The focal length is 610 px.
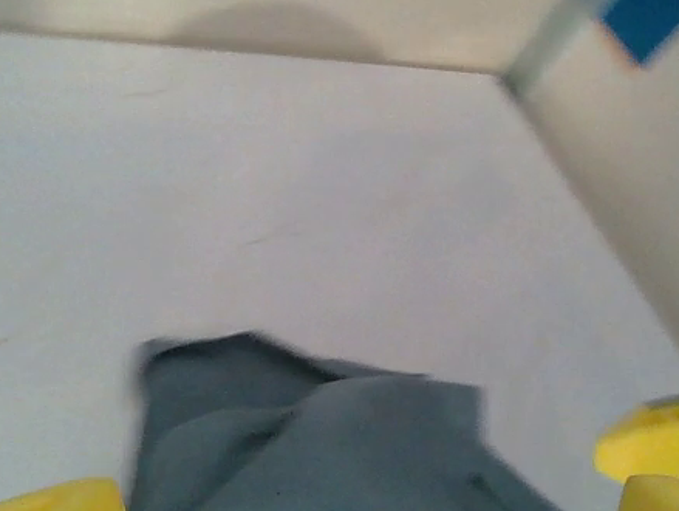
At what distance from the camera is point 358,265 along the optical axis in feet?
1.703

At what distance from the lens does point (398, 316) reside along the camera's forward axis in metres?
0.505

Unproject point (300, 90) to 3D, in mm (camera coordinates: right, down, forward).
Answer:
(-38, -165, 622)

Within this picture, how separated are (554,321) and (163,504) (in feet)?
1.370

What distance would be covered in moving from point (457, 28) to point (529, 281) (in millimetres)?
331

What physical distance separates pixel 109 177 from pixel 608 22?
630 mm

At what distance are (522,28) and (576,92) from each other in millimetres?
110

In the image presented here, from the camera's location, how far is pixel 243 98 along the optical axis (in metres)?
0.579

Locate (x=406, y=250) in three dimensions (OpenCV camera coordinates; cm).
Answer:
(6.1, -0.5, 55.4)

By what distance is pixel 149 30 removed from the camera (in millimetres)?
565

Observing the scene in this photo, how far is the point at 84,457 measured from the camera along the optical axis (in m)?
0.347

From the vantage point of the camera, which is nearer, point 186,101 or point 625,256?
point 186,101

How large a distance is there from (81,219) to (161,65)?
0.623 feet

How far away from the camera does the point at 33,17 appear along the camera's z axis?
20.18 inches

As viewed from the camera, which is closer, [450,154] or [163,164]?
[163,164]

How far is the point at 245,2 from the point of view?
58.4cm

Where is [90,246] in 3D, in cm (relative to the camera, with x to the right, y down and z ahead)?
(-17.2, -0.6, 42.6)

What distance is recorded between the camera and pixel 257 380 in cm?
41.4

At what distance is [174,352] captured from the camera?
0.393 m

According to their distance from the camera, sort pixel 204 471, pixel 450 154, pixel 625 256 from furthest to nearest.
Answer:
pixel 625 256 > pixel 450 154 > pixel 204 471

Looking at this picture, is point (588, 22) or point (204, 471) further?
point (588, 22)

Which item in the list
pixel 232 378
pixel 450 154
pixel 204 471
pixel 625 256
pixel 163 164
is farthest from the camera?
pixel 625 256

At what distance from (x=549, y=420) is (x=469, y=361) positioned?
8.6 centimetres
